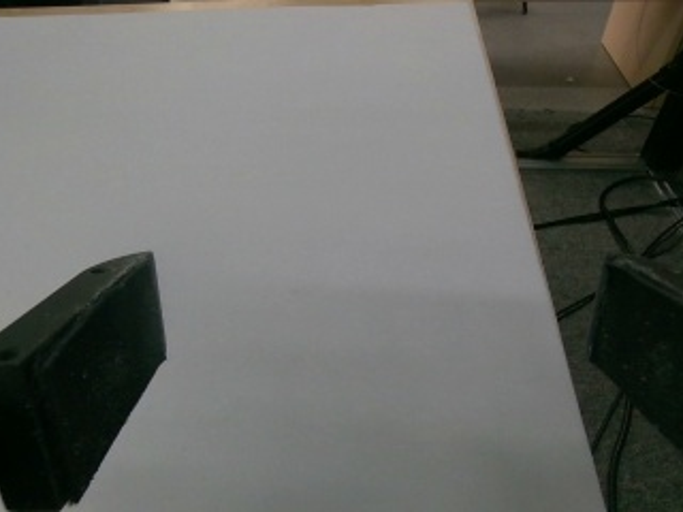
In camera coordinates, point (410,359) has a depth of 14.0 centimetres.
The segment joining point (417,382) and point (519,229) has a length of 7.8 centimetres.
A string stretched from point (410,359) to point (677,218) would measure 118.6 centimetres.
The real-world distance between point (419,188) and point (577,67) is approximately 170.2 centimetres.
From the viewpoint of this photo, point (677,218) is 104.8 centimetres away.
